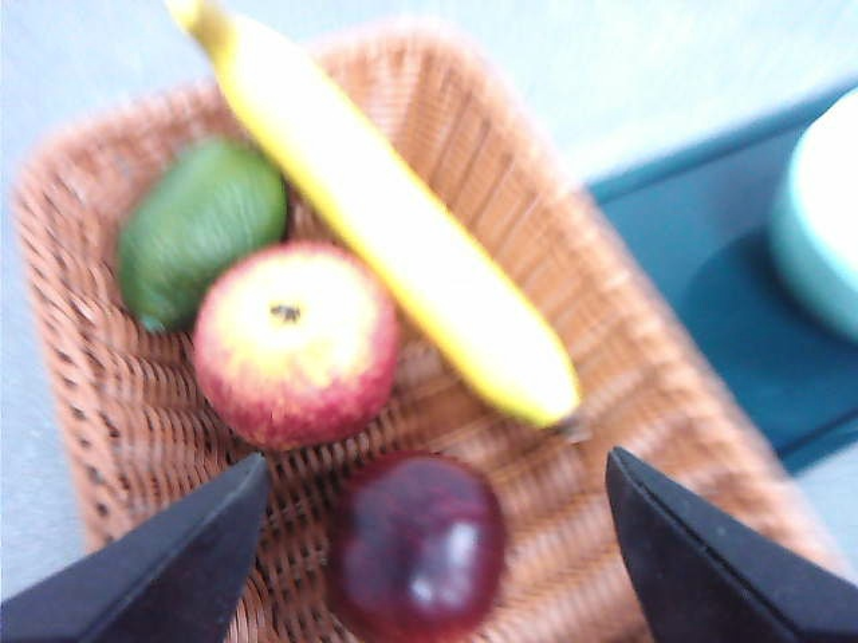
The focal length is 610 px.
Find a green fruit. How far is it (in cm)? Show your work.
Position in the image: (216, 208)
Edge pixels: (123, 298), (267, 161)
Span in the image = √((267 − 123)² + (298 − 161)²) = 199 px
True span ≈ 7.6 cm
Distance = focal length × true span / span in the image = 610 × 7.6 / 199 = 23.3 cm
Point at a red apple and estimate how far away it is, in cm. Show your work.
Position in the image: (296, 334)
Edge pixels: (295, 243), (295, 445)
Span in the image = 445 − 243 = 202 px
True span ≈ 7.0 cm
Distance = focal length × true span / span in the image = 610 × 7.0 / 202 = 21.1 cm
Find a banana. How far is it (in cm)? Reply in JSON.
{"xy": [302, 119], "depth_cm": 22.7}
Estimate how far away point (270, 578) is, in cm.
22.4
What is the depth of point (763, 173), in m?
0.318
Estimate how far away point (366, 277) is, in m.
0.212
